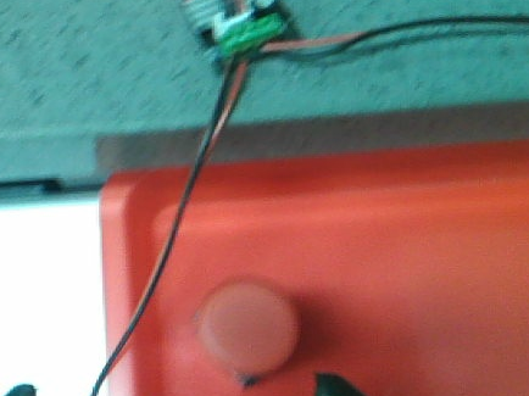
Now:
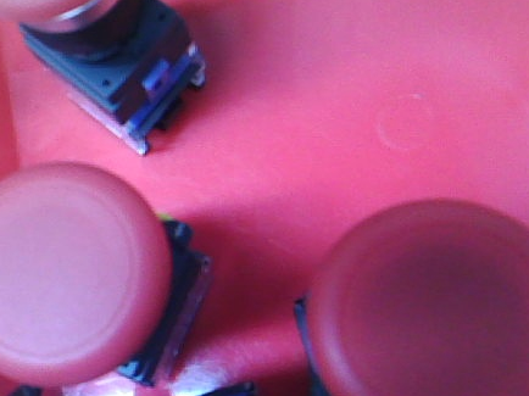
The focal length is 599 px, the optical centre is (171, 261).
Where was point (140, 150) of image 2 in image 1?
[239, 393]
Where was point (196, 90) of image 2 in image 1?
hidden
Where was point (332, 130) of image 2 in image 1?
out of view
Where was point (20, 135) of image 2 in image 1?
[159, 364]
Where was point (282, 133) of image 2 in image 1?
out of view
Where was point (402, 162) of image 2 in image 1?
out of view
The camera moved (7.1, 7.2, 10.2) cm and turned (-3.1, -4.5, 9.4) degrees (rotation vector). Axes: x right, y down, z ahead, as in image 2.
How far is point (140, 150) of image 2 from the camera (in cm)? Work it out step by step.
In image 1: (239, 393)
Lens distortion: small
Without the rotation = (239, 393) rotated by (3.1, 4.5, -9.4) degrees = (304, 344)
Parallax in y = 344 - 150 = 194 px
Pixels from centre = 344 - 261 = 83 px
Depth = (focal length · move down - pixels from centre · move ahead) / parallax = (599 · 7.2 - 83 · 10.2) / 194 = (4312.8 - 846.6) / 194 = 3466.2 / 194 = 17.9 cm
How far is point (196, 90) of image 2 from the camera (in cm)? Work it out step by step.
In image 1: hidden, so can't triangulate
Depth ≈ 18.4 cm
